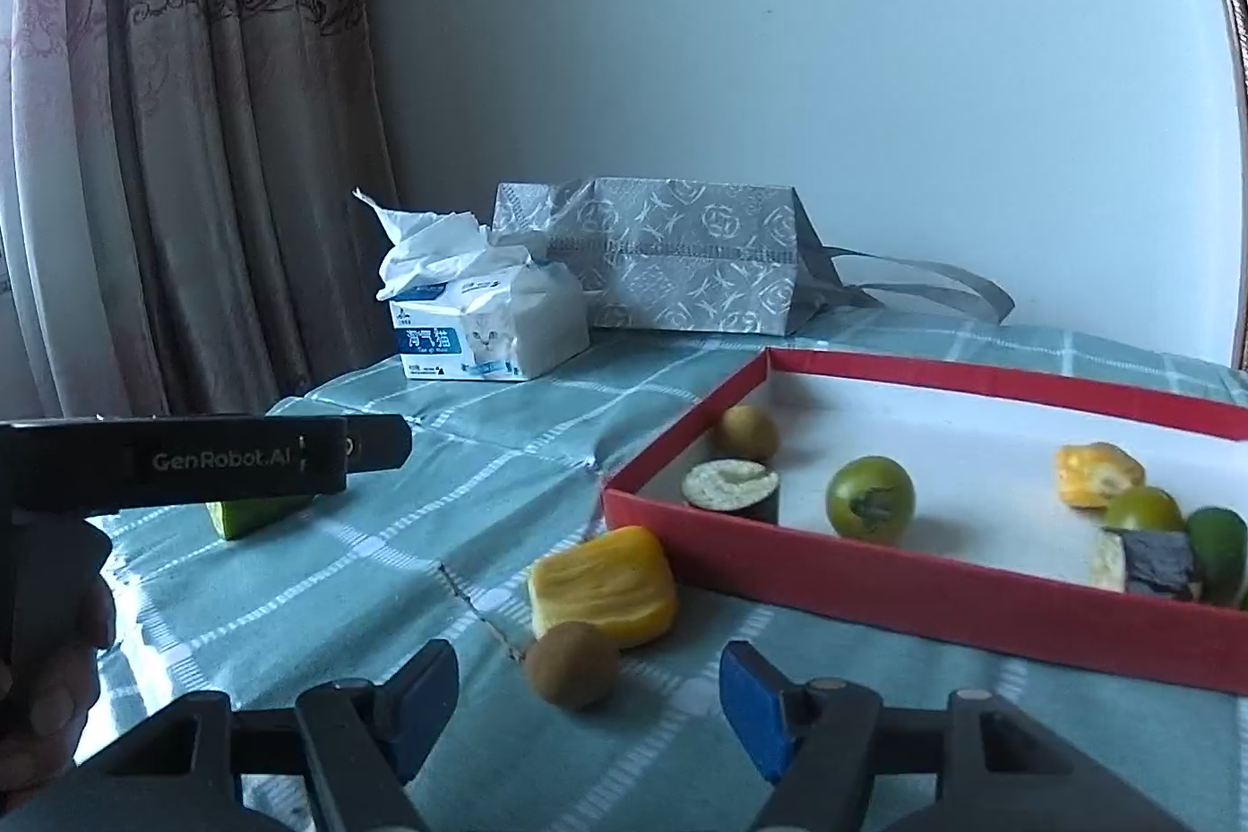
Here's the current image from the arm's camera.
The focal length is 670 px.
Before the grasp: does the small brown fruit at 569,665 fit within a 0.01 m grip aperture? -> nope
Guess how far the small brown fruit at 569,665 is from the lens. Measure in meters. Digits only. -> 0.186
